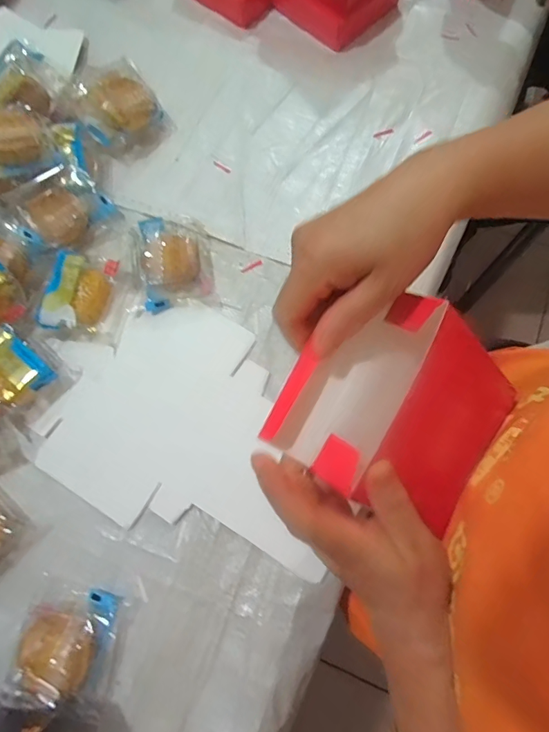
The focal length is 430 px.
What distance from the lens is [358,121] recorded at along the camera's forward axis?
563mm

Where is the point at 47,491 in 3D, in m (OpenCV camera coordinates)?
(-0.232, 0.129, 0.437)

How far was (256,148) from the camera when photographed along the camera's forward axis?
552 mm

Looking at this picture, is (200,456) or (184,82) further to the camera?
(184,82)

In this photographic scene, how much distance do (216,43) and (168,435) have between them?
55.2 cm

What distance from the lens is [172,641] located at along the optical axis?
1.310 ft

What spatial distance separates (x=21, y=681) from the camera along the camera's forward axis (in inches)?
14.26

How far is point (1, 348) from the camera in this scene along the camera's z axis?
0.448 m

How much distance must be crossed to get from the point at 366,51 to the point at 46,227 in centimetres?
49.0

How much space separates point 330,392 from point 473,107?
0.504 meters

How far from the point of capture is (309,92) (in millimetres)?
572

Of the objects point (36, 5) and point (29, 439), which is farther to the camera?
point (36, 5)

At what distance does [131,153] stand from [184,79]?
0.454ft

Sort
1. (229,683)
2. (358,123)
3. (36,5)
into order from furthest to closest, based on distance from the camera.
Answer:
(36,5) > (358,123) > (229,683)

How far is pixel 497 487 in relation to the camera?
248 mm

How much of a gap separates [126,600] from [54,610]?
64mm

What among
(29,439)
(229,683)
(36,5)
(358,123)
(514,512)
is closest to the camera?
(514,512)

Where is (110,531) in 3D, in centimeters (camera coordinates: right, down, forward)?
(-16.3, 16.5, 42.5)

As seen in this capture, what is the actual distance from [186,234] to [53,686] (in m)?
0.460

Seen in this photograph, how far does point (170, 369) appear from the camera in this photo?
47.1 centimetres

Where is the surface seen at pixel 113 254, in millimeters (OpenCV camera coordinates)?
(-191, -133, 512)

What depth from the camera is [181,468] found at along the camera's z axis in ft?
1.443

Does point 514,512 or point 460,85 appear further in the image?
point 460,85
